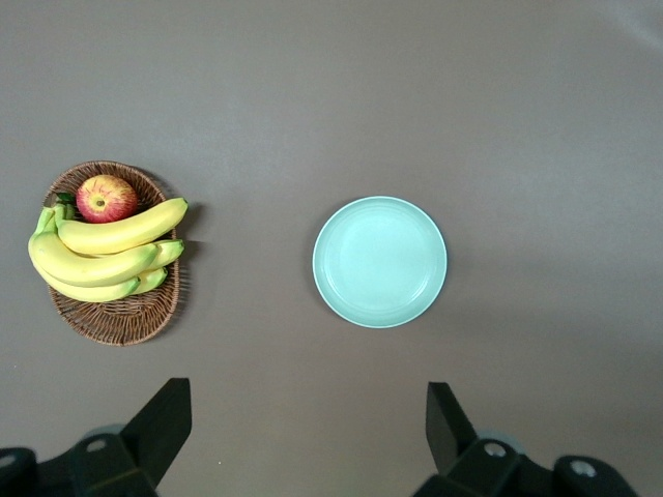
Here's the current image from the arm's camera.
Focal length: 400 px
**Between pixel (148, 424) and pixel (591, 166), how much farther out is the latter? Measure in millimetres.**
It's 478 mm deeper.

